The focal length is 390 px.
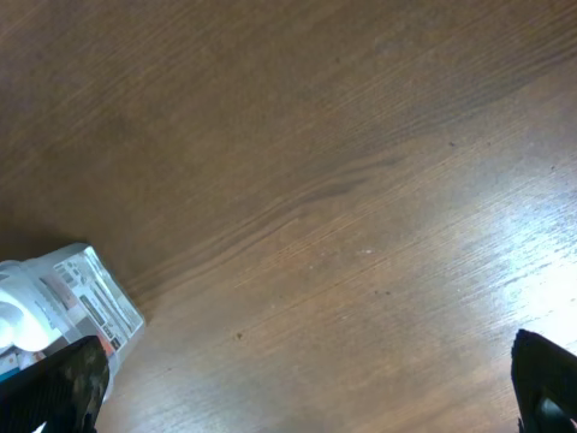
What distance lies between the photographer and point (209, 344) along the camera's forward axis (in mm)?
401

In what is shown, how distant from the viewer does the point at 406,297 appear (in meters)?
0.370

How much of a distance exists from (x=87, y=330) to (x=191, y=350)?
11.2 cm

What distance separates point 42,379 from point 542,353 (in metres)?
0.101

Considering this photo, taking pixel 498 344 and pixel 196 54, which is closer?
pixel 196 54

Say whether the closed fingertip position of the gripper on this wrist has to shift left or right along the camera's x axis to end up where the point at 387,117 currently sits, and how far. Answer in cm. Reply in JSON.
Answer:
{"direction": "right", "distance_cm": 8.4}

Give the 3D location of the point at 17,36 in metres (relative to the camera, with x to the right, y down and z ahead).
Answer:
(-0.242, -0.161, 0.348)

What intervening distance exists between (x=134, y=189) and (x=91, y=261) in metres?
0.080

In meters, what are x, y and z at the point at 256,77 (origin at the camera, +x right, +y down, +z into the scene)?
(-0.027, -0.120, 0.336)

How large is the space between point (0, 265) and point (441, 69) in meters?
0.383

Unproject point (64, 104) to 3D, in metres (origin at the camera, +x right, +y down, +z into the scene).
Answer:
(-0.205, -0.103, 0.358)

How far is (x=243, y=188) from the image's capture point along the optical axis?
1.180 feet

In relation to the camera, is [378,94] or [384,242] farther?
[384,242]

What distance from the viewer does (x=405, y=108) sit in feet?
1.083

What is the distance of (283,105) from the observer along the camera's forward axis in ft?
1.113

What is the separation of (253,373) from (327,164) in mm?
228

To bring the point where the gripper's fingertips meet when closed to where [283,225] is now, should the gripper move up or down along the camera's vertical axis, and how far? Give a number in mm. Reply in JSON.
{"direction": "up", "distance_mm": 26}

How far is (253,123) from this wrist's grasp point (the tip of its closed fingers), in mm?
278

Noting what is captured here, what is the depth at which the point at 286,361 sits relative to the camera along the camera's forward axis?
0.398m

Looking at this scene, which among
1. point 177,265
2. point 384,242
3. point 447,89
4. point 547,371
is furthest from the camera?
point 177,265

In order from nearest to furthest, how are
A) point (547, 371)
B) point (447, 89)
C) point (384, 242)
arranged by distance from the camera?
1. point (547, 371)
2. point (447, 89)
3. point (384, 242)

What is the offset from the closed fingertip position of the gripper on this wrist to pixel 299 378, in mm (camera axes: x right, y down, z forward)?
(11, 132, 306)

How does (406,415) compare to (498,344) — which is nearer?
(498,344)

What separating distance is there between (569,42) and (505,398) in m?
0.331

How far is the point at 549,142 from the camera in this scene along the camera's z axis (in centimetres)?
32.5

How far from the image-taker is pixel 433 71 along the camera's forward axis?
321 millimetres

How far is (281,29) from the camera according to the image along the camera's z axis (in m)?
0.325
